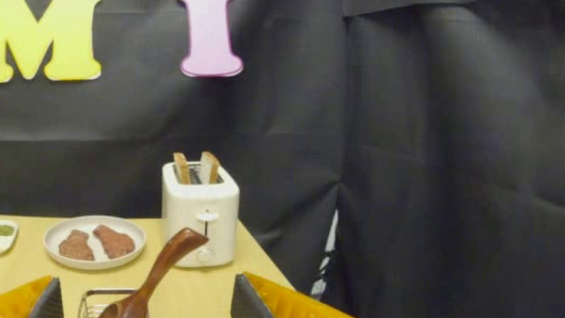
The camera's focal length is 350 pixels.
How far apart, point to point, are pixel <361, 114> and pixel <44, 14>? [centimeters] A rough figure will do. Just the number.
93

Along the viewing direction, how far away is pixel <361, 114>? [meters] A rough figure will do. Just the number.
0.99

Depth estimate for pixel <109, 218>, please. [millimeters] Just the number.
641

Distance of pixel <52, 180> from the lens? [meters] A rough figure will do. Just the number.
0.71

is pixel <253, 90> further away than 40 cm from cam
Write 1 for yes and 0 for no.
1

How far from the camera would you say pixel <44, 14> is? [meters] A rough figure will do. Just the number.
0.64

